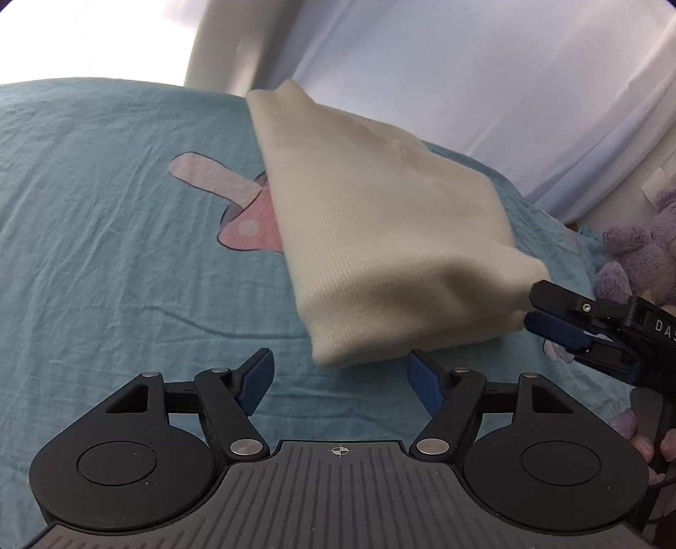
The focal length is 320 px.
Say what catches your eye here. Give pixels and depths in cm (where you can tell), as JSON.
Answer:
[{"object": "folded cream garment", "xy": [380, 237]}, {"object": "teal bedsheet", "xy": [106, 220], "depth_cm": 16.6}]

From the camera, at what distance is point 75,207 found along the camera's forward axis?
0.158 m

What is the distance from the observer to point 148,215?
18.0 cm

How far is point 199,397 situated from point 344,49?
421 mm

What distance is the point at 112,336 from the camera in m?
0.135

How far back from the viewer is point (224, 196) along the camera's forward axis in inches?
8.18

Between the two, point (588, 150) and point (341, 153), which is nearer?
point (341, 153)

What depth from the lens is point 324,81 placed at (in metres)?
0.373

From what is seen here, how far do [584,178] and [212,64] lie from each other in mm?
780

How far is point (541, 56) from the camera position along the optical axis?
0.323 metres

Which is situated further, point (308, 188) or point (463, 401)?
point (308, 188)

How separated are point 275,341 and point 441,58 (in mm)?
434

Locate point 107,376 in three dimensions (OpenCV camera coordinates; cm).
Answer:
(-11.9, 5.1, 12.4)

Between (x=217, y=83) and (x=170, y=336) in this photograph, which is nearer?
(x=170, y=336)

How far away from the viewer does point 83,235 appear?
153 millimetres

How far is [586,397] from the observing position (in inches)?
10.27

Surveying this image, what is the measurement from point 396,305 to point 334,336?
0.116 ft

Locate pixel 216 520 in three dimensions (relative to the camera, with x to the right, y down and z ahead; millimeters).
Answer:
(-20, 41, 38)
